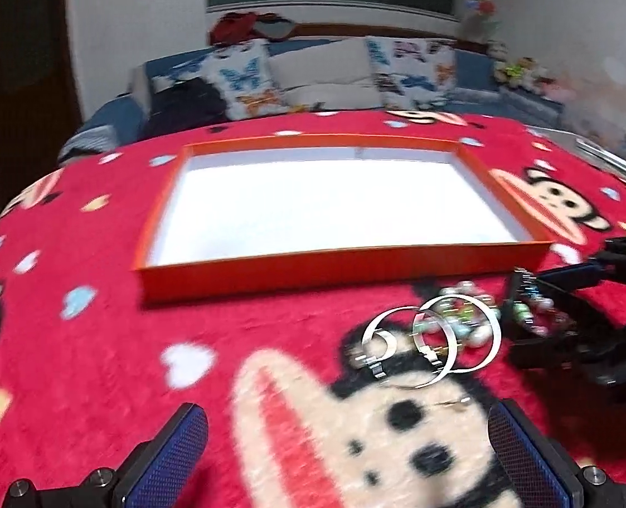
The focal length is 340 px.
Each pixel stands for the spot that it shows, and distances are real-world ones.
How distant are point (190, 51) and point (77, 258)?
1.795 metres

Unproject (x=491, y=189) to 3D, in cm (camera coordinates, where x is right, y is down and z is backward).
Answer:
(17.4, -7.0, -30.3)

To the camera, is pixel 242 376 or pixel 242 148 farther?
pixel 242 148

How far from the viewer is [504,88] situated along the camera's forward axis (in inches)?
76.16

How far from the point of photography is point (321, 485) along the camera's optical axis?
0.125m

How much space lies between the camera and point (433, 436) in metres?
0.140

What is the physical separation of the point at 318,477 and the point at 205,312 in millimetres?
120

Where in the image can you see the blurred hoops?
(436,340)

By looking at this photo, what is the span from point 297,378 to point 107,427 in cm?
11.1

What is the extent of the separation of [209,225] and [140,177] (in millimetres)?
167

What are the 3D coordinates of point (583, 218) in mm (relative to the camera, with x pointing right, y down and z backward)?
(312, -56, -310)

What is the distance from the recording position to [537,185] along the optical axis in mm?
359

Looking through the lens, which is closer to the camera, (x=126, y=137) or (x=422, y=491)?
(x=422, y=491)

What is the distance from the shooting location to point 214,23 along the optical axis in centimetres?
163.5

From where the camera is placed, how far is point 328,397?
16.0 centimetres

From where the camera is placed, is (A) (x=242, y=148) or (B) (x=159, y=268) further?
(A) (x=242, y=148)

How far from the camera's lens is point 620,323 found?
0.620 feet

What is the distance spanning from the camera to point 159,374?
17.1cm
